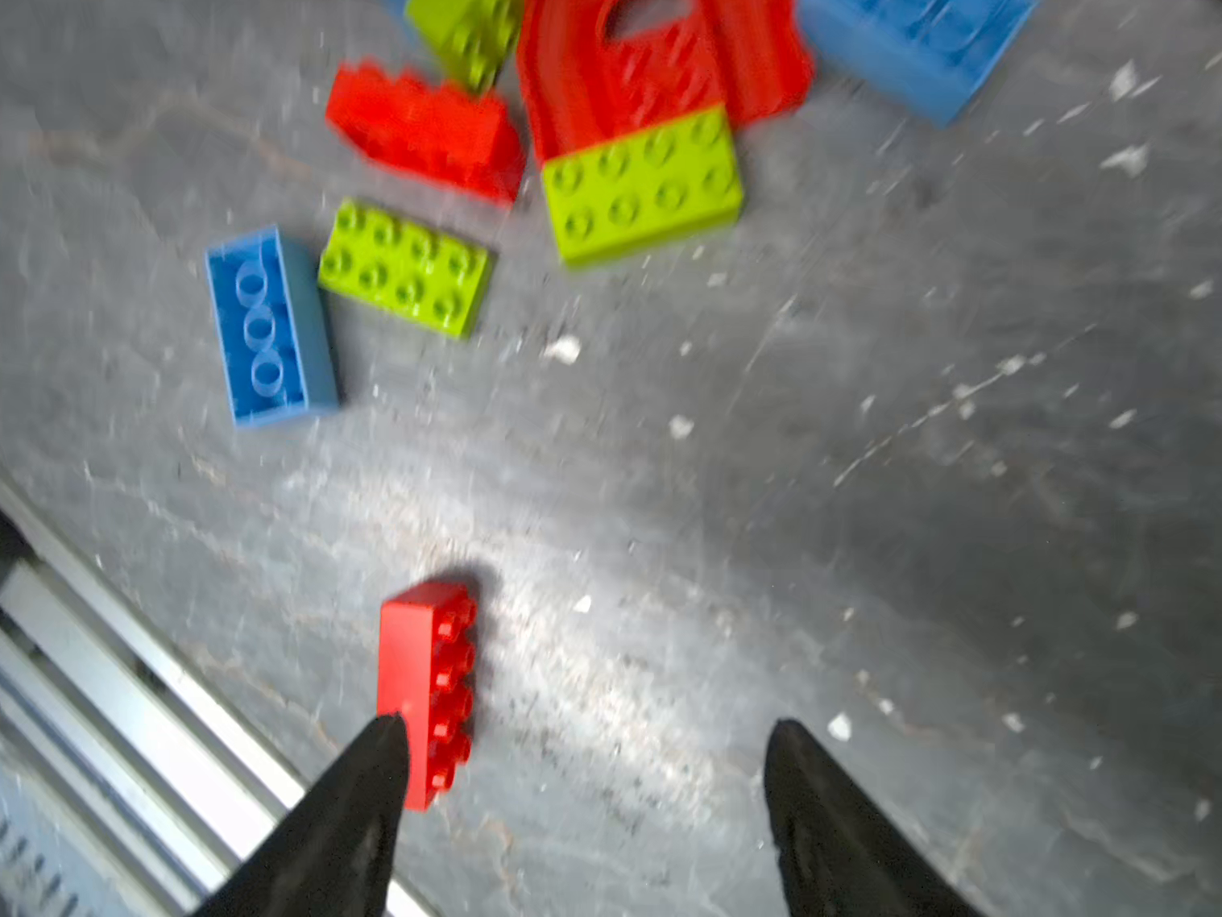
<question>Viewed in portrait after a clockwise quarter-turn, does the lime green brick at <392, 263> lie toward the bottom or top?</question>
<answer>top</answer>
<question>Would turning the camera right reduce the error in centring the blue brick at <269, 314>?</question>
<answer>no</answer>
<question>If I push the blue brick at <269, 314> from its right side, will it move toward the centre or away from the centre of the photo?</question>
<answer>away from the centre</answer>
